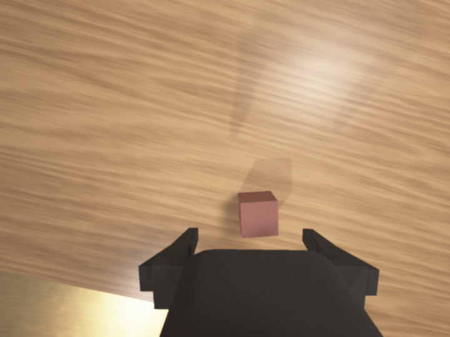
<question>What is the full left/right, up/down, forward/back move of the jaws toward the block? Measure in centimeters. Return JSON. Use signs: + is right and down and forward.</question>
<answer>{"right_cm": 0.8, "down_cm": -0.1, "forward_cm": 3.2}</answer>
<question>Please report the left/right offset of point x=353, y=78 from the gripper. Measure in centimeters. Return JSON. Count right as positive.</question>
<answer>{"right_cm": 8.5}</answer>
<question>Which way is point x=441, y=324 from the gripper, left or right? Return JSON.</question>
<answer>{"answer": "right"}</answer>
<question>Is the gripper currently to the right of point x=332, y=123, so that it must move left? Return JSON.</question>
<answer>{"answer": false}</answer>
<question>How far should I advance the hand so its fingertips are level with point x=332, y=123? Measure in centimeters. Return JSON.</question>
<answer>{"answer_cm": 6.4}</answer>
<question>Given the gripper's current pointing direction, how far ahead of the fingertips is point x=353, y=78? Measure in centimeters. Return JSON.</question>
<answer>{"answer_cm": 6.5}</answer>
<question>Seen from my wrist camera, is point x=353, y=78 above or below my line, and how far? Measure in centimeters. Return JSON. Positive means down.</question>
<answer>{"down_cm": -10.5}</answer>
